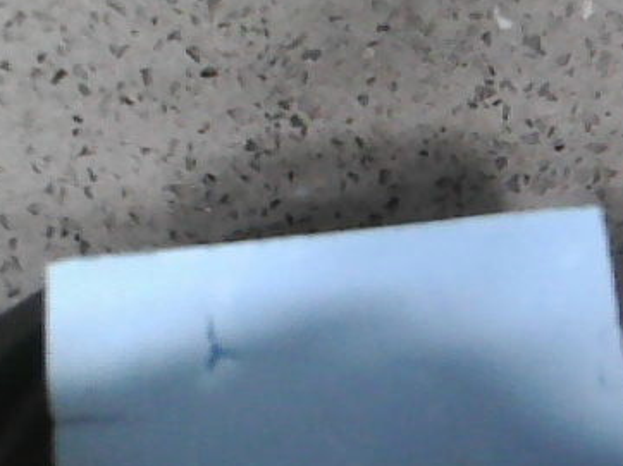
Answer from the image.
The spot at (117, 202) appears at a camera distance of 0.150 m.
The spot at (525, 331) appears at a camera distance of 0.088 m.
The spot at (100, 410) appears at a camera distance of 0.090 m.
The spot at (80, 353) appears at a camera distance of 0.090 m.
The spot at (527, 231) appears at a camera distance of 0.088 m.
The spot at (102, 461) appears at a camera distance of 0.089 m.
